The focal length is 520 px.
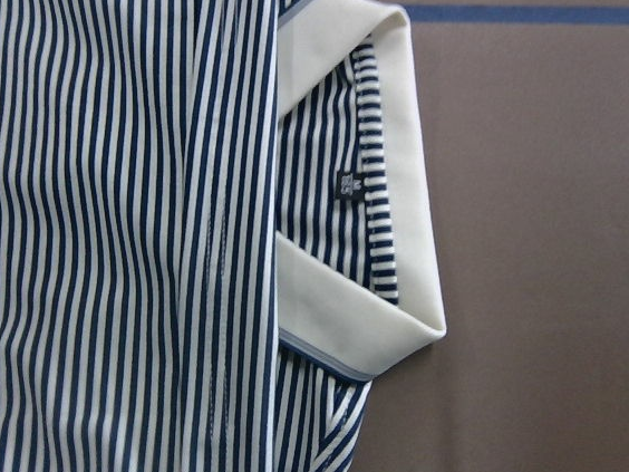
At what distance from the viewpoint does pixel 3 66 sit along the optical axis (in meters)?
0.256

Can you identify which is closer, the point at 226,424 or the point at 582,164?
the point at 226,424

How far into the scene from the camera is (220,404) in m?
0.225

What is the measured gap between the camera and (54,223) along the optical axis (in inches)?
9.62

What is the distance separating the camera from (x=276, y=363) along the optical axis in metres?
0.235

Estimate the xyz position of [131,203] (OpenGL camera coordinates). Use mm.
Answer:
(-84, 15, -240)

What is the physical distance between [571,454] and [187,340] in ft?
0.589

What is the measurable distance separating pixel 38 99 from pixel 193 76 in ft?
0.250

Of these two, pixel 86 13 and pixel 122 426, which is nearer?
pixel 122 426

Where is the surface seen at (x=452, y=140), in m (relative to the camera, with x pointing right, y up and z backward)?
(0.068, 0.047, -0.252)

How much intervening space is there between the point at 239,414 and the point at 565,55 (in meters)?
0.235

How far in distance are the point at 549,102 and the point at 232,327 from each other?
189mm

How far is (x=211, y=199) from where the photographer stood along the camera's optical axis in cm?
23.4

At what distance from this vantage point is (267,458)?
22.0 centimetres

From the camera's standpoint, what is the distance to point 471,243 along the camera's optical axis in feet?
0.804

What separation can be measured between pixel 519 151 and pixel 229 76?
14.5 centimetres

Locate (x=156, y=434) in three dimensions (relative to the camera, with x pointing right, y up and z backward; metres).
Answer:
(-0.070, -0.088, -0.231)

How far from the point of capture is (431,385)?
0.236 meters

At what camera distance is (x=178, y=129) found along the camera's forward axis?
247 millimetres

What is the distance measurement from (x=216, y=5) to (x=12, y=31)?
104 millimetres
